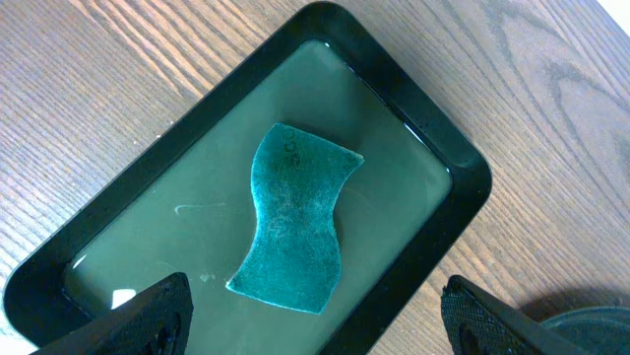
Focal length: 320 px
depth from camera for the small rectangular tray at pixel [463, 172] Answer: 25.4 cm
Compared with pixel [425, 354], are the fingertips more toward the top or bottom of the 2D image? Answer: top
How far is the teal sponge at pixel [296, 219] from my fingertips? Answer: 11.5 cm
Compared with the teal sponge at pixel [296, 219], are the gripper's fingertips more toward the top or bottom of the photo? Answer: bottom
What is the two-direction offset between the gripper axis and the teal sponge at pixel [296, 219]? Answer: 1.3 cm left; 4.4 cm down
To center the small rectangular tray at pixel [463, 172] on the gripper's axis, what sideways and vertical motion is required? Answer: 11.6 cm right; 3.5 cm down
